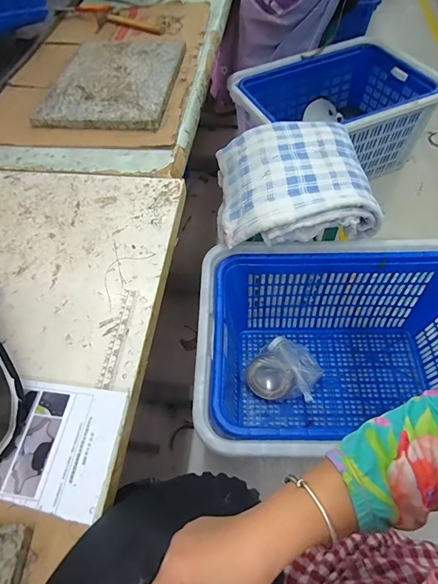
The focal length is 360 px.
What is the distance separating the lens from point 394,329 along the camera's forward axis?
4.226 feet

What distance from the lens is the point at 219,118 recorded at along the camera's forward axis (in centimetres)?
203.1

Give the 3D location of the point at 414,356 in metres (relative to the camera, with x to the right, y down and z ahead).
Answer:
(0.677, 0.222, 1.251)

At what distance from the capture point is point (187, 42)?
109.5 centimetres

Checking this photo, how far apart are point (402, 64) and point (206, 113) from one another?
973mm

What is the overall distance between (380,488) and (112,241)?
537 mm

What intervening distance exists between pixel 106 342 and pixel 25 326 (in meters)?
0.132

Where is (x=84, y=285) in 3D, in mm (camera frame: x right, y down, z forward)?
(-222, -10, 595)

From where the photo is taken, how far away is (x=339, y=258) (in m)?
1.075

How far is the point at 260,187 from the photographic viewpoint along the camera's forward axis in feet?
3.311

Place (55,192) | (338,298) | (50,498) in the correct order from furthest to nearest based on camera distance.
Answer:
1. (338,298)
2. (55,192)
3. (50,498)

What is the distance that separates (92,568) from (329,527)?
256 millimetres

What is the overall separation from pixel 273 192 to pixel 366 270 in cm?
37.2

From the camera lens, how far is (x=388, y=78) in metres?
1.691

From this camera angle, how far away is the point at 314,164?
1.046m

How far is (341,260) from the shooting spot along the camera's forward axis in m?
1.080

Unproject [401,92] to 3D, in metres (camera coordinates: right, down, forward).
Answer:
(0.845, -0.923, 1.676)

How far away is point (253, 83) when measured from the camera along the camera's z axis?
161.7cm

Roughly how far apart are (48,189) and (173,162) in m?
0.258

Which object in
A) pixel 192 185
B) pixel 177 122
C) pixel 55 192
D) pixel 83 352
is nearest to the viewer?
pixel 83 352

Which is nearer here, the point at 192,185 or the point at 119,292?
the point at 119,292

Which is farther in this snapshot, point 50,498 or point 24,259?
point 24,259

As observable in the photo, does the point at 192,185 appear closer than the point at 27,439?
No
